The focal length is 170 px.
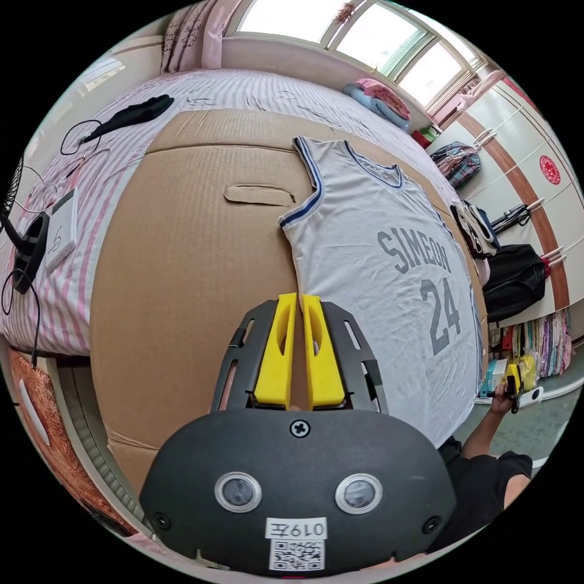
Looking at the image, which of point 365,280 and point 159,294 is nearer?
point 159,294

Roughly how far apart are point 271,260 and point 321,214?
0.135m

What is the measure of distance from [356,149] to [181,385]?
0.779 metres

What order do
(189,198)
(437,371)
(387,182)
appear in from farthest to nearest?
1. (387,182)
2. (437,371)
3. (189,198)

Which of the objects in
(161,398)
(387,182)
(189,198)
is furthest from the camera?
(387,182)

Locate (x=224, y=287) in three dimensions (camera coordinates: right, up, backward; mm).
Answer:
(-90, 12, -213)

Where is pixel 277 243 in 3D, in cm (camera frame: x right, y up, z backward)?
(-2.6, 8.1, -25.3)

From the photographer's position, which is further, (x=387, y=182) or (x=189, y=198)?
(x=387, y=182)

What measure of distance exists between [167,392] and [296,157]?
1.684ft

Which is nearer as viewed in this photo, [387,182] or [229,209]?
[229,209]

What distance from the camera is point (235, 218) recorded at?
243 millimetres

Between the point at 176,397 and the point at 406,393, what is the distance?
373mm

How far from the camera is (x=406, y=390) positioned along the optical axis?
25.2 cm

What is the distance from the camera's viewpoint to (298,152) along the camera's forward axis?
33.5 centimetres

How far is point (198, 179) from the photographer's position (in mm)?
240

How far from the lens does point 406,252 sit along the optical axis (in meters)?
0.349

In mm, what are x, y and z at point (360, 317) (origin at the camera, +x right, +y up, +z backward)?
(106, -34, -259)

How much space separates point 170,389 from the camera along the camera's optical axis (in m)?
0.158

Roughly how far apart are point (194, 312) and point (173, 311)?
2.9 cm

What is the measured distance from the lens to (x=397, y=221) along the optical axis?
0.376m

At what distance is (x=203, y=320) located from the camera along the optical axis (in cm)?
19.4

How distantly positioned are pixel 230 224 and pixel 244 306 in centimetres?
12.8

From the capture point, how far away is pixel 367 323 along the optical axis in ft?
0.854
